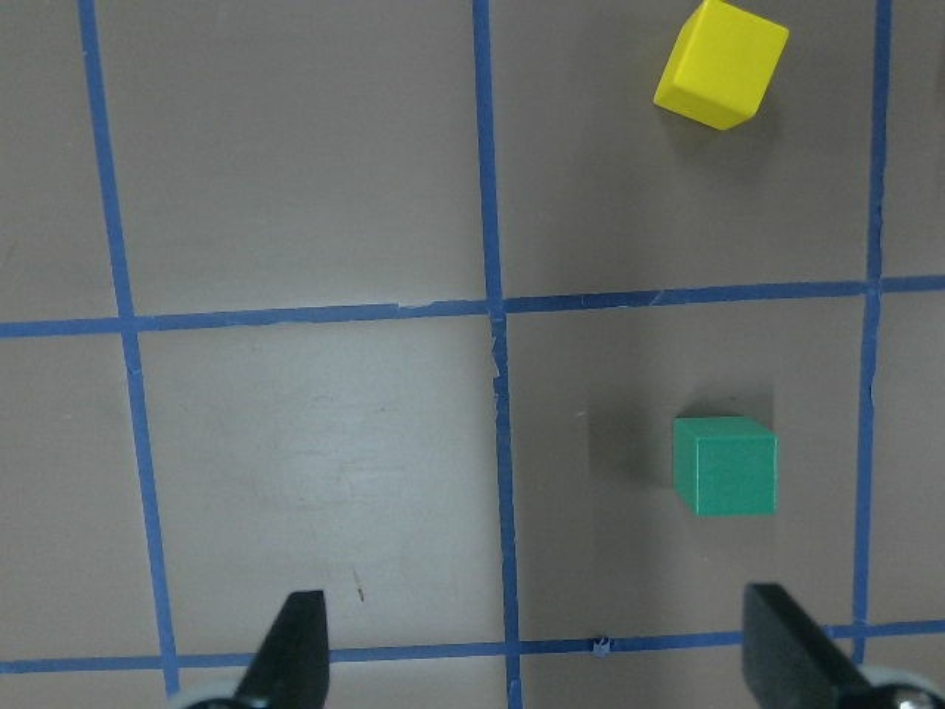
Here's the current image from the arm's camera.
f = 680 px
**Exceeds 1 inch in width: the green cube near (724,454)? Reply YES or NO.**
YES.

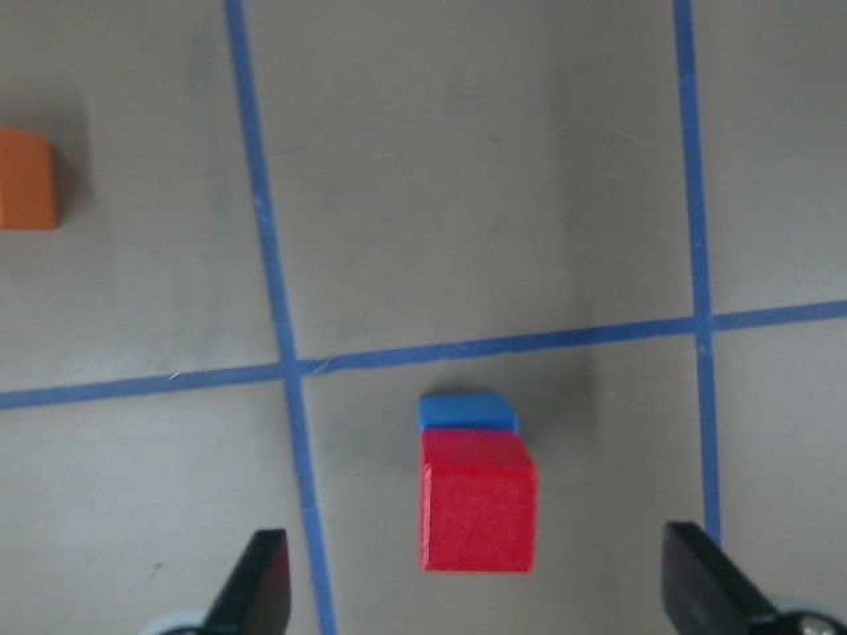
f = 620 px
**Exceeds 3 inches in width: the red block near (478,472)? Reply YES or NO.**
NO.

